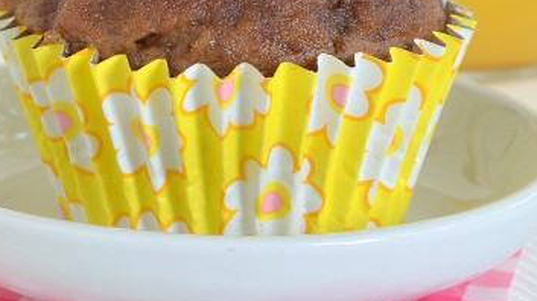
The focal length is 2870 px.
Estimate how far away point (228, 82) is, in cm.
41.3
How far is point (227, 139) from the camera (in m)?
0.419
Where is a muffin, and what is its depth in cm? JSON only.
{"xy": [230, 63], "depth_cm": 41.6}
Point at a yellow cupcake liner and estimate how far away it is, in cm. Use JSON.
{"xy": [235, 134], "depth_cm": 41.9}
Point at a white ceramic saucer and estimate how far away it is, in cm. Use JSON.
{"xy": [198, 278], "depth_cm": 39.8}
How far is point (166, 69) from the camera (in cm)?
41.6
